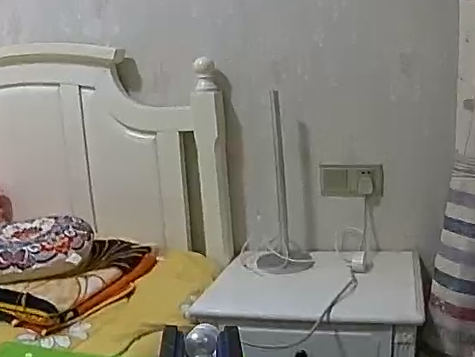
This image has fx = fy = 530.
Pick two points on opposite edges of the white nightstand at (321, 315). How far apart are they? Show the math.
True span ≈ 51.8 cm
Endpoints: (191, 315), (424, 315)
Span in the image = 424 - 191 = 233 px
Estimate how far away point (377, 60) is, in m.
1.301
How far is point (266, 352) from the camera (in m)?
1.133
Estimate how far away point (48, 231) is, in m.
1.387
